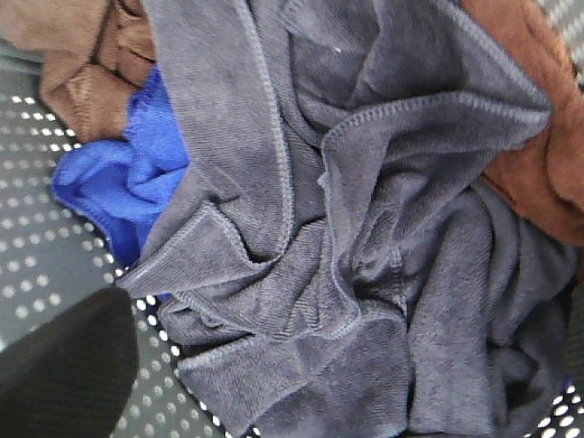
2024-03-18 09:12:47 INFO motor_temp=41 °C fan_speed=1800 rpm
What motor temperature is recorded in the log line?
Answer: 41 °C
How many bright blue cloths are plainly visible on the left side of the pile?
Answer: One
What's the range from the camera to the towel seen at 364,240 (meters)?
Answer: 0.279
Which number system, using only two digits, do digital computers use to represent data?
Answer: Binary
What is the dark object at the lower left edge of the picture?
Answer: A gripper finger
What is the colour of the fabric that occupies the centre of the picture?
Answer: Grey
With respect to the gripper, is the grey basket seen at 28,251 located on the left or on the right?
Answer: left
How far off are the gripper fingertips from the brown cloth seen at 555,148 (meters)?
Answer: 0.162
